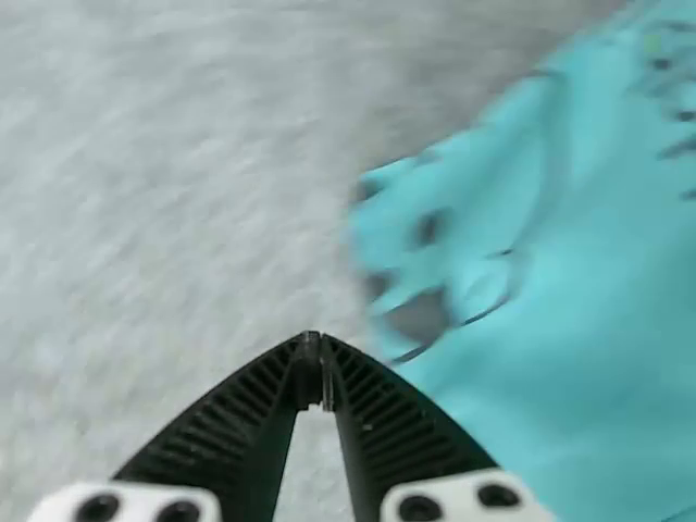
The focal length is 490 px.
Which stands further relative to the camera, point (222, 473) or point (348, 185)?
point (348, 185)

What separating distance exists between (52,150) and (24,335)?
7.4 cm

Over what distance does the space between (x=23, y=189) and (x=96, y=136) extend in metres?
0.035

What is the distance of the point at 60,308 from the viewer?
0.187 metres

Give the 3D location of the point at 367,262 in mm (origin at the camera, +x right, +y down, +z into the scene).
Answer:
(11, 2, 169)

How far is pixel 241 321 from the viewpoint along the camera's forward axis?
0.180m

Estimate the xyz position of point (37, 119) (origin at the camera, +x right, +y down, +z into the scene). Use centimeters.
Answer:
(-10.1, -4.6, 16.8)

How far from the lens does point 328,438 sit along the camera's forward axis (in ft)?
0.623

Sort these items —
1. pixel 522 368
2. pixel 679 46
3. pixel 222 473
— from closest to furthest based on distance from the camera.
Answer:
pixel 222 473
pixel 679 46
pixel 522 368

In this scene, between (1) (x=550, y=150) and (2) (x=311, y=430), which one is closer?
(1) (x=550, y=150)

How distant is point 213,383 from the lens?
0.619 ft

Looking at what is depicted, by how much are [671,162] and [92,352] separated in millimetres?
209

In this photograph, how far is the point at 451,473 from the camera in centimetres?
8.1

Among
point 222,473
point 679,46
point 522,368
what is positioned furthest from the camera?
point 522,368

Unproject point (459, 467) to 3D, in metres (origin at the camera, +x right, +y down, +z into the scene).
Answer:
(0.020, 0.035, 0.082)

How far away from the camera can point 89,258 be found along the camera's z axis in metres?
0.180

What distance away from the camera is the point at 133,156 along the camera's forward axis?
0.551 ft

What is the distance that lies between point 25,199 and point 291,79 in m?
0.104

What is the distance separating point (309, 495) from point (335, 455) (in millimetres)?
22

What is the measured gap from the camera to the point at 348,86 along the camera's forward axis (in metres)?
0.155

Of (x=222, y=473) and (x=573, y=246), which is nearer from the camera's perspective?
(x=222, y=473)

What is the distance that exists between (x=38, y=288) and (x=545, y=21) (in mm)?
194

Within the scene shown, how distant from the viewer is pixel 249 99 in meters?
0.159
